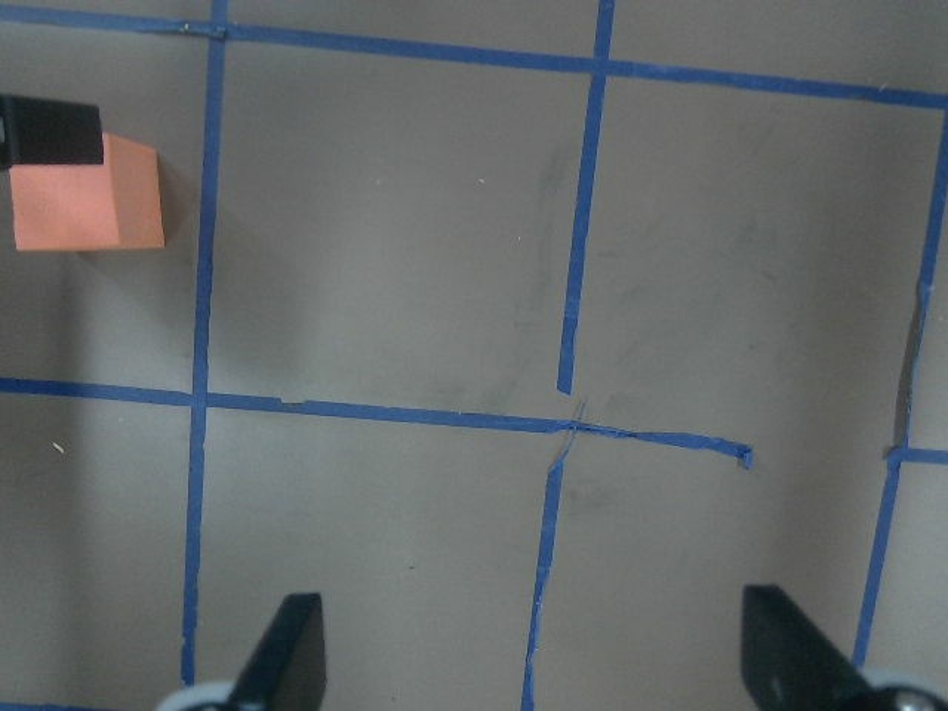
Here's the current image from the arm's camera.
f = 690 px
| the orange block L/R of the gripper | left |
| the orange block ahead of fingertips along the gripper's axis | 235 millimeters |
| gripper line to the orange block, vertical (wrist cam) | up 118 millimeters |
